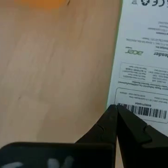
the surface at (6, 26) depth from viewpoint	0.136 meters
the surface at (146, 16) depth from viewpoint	0.123 meters
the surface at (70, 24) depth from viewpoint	0.130 meters
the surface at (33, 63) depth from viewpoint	0.130 meters
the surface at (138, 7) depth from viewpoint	0.124 meters
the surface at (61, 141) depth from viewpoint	0.122 meters
